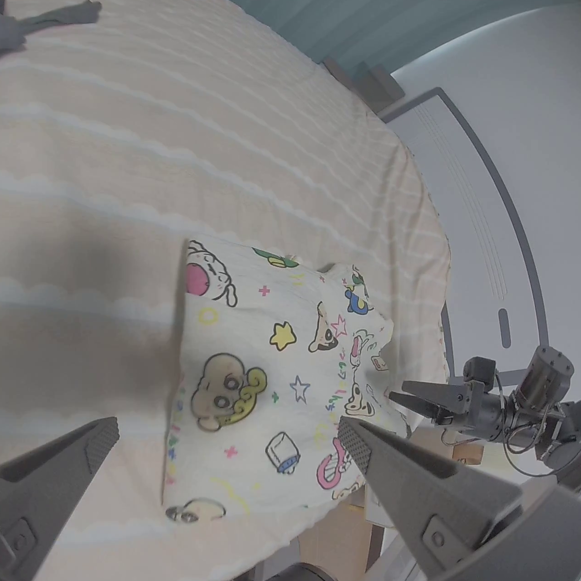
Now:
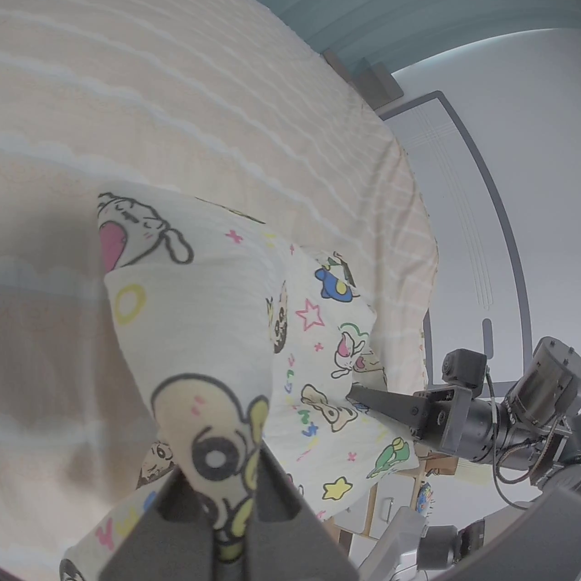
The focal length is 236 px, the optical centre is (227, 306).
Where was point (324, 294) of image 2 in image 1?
[349, 309]
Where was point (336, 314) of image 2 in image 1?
[358, 321]
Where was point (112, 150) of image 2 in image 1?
[185, 208]
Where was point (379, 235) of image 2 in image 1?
[391, 241]
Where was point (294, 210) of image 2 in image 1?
[318, 235]
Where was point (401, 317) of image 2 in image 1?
[417, 314]
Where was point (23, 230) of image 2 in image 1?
[136, 277]
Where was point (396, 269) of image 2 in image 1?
[410, 270]
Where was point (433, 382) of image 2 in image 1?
[455, 374]
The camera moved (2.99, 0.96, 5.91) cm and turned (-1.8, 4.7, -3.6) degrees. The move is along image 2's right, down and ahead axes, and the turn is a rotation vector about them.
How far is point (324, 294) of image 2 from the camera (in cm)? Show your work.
Same point in image 1: (349, 309)
Lens distortion: too large to triangulate
Depth ≈ 17.6 cm
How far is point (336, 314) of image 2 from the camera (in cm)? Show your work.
Same point in image 1: (358, 321)
Lens distortion: too large to triangulate
Depth ≈ 18.0 cm
